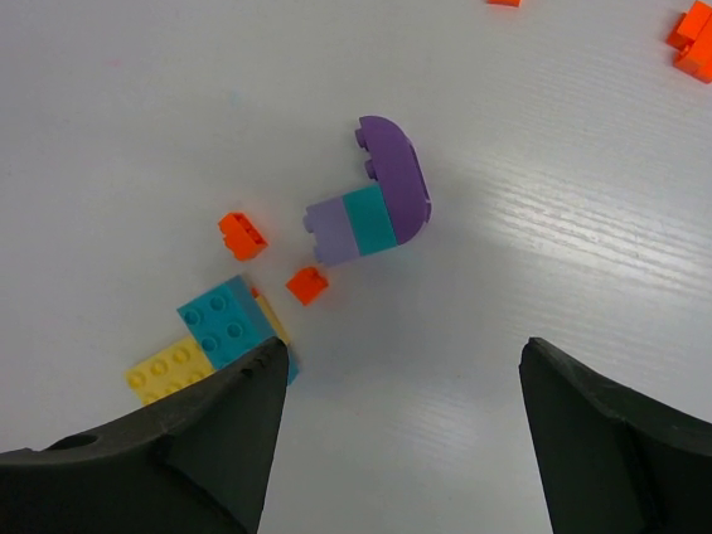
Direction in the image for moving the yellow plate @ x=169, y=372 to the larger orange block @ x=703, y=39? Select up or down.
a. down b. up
b.

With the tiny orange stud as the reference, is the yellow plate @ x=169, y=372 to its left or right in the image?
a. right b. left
b.

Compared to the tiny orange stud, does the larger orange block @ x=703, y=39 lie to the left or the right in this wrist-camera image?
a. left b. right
b.

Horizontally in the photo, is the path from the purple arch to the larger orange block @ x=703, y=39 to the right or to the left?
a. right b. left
a.

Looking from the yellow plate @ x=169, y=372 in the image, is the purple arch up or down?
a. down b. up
b.

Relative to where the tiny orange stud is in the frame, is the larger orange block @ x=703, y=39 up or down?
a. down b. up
b.

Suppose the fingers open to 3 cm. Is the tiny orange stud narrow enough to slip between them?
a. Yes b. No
a.

